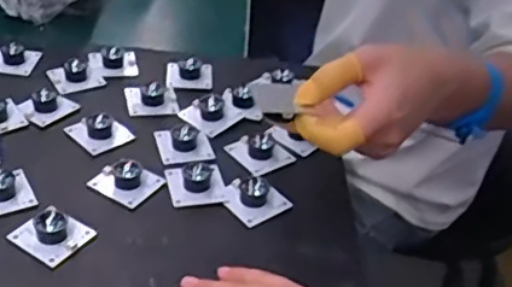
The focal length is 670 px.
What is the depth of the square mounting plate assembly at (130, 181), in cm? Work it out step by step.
Edges: (86, 185), (165, 180)
True size ≈ 5.9 cm
Size in pixels = √((165 - 86)² + (185 - 180)²) = 79 px
Depth = focal length · true size / size in pixels = 670 · 5.9 / 79 = 50.0 cm
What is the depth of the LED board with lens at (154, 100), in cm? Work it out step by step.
Edges: (125, 98), (176, 99)
True size ≈ 4.6 cm
Size in pixels = √((176 - 125)² + (99 - 98)²) = 51 px
Depth = focal length · true size / size in pixels = 670 · 4.6 / 51 = 60.4 cm
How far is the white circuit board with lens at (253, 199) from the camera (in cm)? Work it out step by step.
Edges: (233, 180), (273, 217)
True size ≈ 4.1 cm
Size in pixels = √((273 - 233)² + (217 - 180)²) = 54 px
Depth = focal length · true size / size in pixels = 670 · 4.1 / 54 = 50.9 cm
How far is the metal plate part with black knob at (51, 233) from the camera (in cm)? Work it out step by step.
Edges: (7, 238), (96, 232)
True size ≈ 6.0 cm
Size in pixels = √((96 - 7)² + (238 - 232)²) = 89 px
Depth = focal length · true size / size in pixels = 670 · 6.0 / 89 = 45.2 cm
